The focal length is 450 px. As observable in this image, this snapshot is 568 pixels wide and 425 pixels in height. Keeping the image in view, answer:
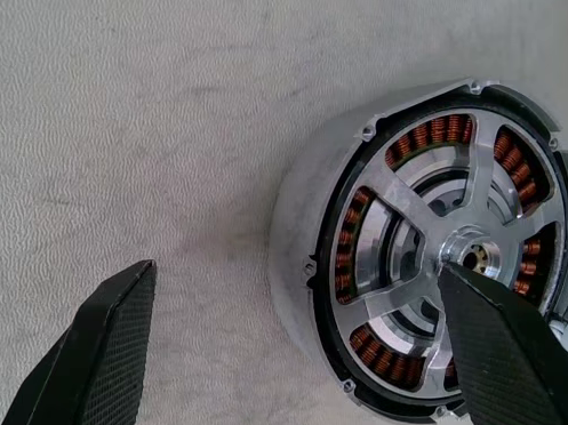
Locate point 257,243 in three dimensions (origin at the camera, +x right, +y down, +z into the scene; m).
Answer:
(-0.007, 0.009, 0.122)

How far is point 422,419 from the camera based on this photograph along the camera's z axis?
121mm

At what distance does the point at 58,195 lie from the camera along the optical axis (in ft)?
0.32

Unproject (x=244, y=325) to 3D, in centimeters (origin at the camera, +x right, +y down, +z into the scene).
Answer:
(-1.1, 3.1, 12.3)

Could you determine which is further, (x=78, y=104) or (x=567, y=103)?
(x=567, y=103)

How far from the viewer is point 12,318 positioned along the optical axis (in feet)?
0.32

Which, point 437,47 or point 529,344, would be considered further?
point 437,47

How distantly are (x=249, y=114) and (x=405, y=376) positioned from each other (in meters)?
0.08

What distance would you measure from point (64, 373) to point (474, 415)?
7.5 centimetres

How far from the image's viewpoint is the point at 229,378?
4.85 inches

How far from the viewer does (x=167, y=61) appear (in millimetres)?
106

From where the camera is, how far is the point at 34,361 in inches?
3.91

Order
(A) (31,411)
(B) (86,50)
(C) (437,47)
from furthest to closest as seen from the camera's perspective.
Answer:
(C) (437,47), (B) (86,50), (A) (31,411)

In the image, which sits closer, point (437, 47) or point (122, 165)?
point (122, 165)

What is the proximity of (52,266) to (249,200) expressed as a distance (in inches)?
2.01

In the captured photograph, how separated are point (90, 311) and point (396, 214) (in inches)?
2.92

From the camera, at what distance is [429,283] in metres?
0.12

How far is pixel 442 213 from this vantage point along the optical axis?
118mm

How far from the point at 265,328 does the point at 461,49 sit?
0.348 ft

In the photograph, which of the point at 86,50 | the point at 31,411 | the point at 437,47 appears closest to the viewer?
the point at 31,411

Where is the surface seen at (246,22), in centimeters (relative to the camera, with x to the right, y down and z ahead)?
(-1.0, -4.9, 11.4)

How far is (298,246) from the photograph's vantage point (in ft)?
0.36

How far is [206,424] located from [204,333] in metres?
0.03
